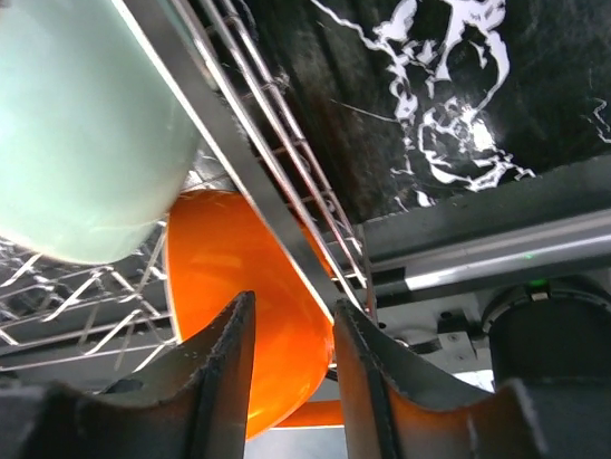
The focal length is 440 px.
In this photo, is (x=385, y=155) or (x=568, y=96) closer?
(x=568, y=96)

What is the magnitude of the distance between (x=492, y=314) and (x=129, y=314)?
10.48 inches

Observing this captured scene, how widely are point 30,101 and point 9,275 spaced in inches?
12.28

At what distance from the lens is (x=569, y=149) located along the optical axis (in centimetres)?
19.5

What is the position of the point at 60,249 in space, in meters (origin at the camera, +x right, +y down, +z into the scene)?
(-0.072, 0.006, 0.127)

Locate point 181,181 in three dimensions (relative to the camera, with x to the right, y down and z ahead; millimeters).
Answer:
(-45, -17, 157)

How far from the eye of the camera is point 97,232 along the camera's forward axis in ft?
0.434

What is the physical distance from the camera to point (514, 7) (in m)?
0.170

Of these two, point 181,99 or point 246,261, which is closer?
point 181,99

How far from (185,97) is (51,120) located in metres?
0.034

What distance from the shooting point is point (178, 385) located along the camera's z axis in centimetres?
7.5

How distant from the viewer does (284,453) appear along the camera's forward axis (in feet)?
1.388

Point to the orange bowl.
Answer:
(259,312)

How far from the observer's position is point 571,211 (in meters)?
0.229

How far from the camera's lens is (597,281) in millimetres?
220

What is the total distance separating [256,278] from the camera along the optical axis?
0.165 meters

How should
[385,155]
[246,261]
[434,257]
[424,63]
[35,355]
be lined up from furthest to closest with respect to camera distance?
[35,355] > [434,257] > [385,155] > [424,63] > [246,261]
